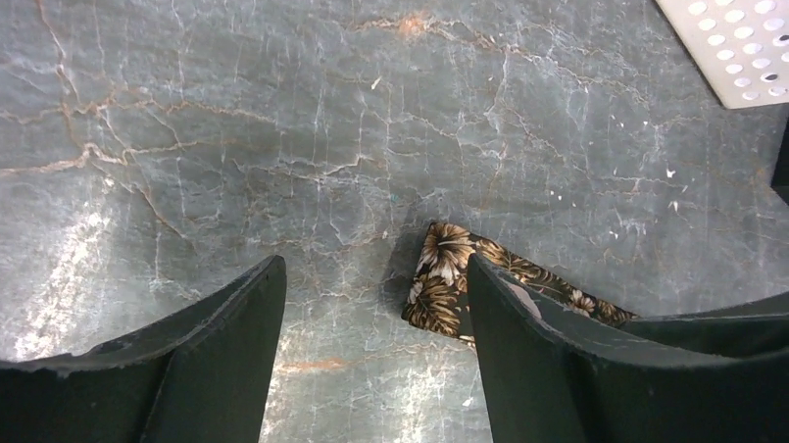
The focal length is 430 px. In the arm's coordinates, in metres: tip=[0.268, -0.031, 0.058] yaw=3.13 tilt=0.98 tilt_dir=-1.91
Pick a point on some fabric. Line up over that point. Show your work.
Fabric: pixel (435, 311)
Spot straight below the gripper: (328, 255)
Offset right in the picture ≈ 0.038 m
Offset up in the picture ≈ -0.024 m
Picture right, in the arm's axes = (cos(yaw), sin(yaw)) = (cos(3.13), sin(3.13)) = (-1.000, 0.012)
Picture up, in the arm's axes = (-sin(yaw), cos(yaw)) = (-0.012, -1.000)
Move = offset right × picture right + offset up × picture up = 0.038 × (-1.000, 0.012) + (-0.024) × (-0.012, -1.000) = (-0.038, 0.024) m
Target = tip + move = (0.268, -0.031) + (-0.038, 0.024) = (0.230, -0.007) m
Distance to move = √((-0.038)² + 0.024²) = 0.045 m
Lined up before moving (within 0.02 m)? 0.045 ≥ 0.02, so no
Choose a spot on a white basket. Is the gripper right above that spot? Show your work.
White basket: pixel (726, 10)
Spot straight below the gripper: (328, 255)
Offset right in the picture ≈ 0.255 m
Offset up in the picture ≈ 0.151 m
Picture right, in the arm's axes = (cos(yaw), sin(yaw)) = (cos(3.13), sin(3.13)) = (-1.000, 0.012)
Picture up, in the arm's axes = (-sin(yaw), cos(yaw)) = (-0.012, -1.000)
Move = offset right × picture right + offset up × picture up = 0.255 × (-1.000, 0.012) + 0.151 × (-0.012, -1.000) = (-0.257, -0.148) m
Target = tip + move = (0.268, -0.031) + (-0.257, -0.148) = (0.011, -0.179) m
Distance to move = √((-0.257)² + (-0.148)²) = 0.297 m
Lined up (within 0.02 m)? 0.297 ≥ 0.02, so no
